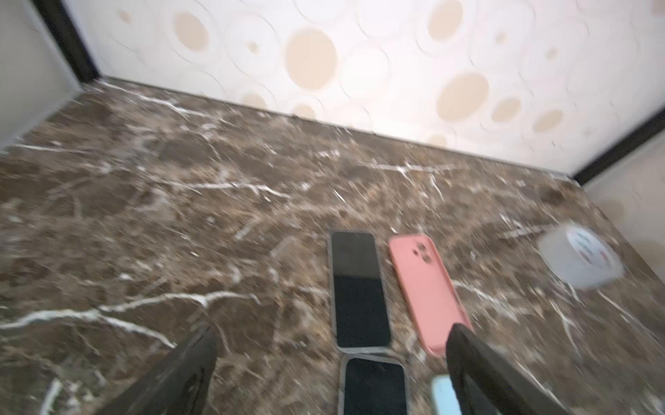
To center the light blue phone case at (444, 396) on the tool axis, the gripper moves 127 millimetres right and 198 millimetres down.
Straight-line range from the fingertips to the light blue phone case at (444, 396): 247 millimetres.
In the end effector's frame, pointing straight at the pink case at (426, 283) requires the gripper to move down.
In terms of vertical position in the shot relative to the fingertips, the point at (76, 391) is further down.
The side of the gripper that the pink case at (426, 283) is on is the right.
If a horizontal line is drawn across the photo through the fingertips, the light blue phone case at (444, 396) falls below it.
